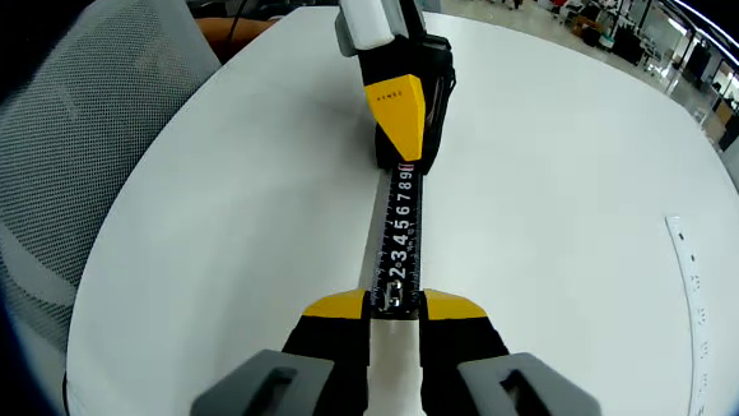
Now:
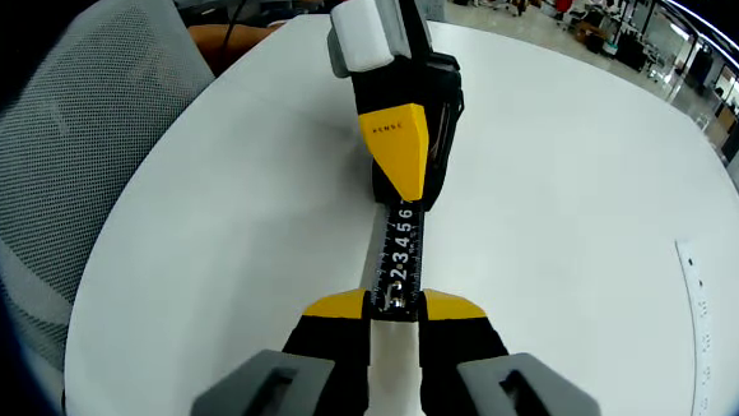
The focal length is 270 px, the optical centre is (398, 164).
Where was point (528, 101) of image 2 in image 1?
[521, 86]
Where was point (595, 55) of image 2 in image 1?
[592, 48]
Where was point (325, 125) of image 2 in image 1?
[328, 107]
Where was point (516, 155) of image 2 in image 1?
[509, 133]
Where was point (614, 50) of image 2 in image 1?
[611, 43]
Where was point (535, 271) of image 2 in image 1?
[529, 238]
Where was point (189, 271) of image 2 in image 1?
[198, 242]
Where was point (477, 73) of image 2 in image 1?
[472, 62]
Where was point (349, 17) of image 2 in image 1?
[355, 3]
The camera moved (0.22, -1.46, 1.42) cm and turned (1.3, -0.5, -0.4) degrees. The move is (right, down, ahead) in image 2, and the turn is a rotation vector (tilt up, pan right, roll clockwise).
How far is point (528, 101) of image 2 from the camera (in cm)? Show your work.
In image 1: (521, 86)
Lens distortion: too large to triangulate
Depth by eye ~ 30.0 cm
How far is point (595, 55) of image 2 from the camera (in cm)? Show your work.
In image 1: (592, 48)
Lens distortion: too large to triangulate
Depth by eye ~ 303.3 cm
